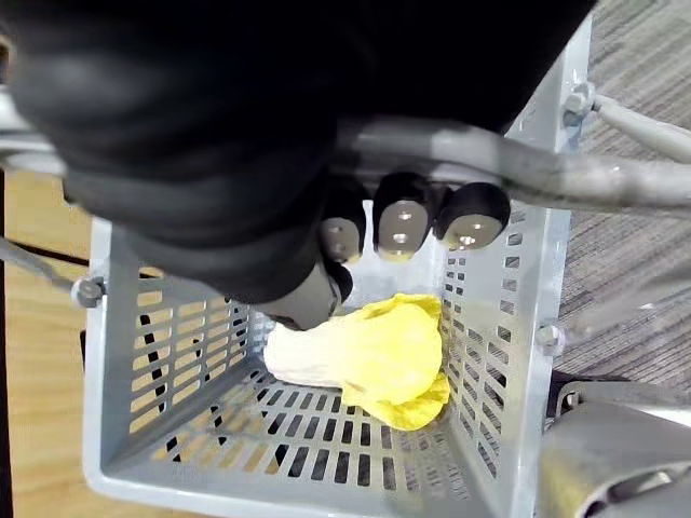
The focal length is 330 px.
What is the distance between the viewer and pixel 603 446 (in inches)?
5.22

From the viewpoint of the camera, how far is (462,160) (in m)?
0.07

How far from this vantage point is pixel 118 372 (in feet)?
0.75

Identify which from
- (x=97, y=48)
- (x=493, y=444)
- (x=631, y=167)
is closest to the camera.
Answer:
(x=97, y=48)

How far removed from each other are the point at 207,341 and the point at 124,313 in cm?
10.9

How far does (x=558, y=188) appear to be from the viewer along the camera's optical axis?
0.08 m

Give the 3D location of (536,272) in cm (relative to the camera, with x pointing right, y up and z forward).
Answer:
(10.7, 0.0, 17.5)

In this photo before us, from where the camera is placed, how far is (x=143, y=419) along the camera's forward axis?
0.26 meters

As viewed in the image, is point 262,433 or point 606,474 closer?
point 606,474

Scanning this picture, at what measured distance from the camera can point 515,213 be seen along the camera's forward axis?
19.8 centimetres

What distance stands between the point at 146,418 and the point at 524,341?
280 millimetres

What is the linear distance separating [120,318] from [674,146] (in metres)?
0.29

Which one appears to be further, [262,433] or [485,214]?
[262,433]

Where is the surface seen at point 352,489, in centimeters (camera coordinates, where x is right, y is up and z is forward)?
(1.1, -15.0, 22.4)

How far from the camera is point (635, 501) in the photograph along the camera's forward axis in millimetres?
110

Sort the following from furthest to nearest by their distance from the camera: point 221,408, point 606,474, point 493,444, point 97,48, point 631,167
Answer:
point 221,408, point 493,444, point 606,474, point 631,167, point 97,48

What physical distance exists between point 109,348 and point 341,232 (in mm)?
210

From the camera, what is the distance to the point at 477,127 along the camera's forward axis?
2.84 inches

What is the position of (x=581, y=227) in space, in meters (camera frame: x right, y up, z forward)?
(0.547, 0.100, 0.728)

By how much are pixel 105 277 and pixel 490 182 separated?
0.753 ft

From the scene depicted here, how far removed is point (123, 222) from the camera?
57 mm

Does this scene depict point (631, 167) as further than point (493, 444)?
No

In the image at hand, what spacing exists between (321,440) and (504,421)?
0.14m
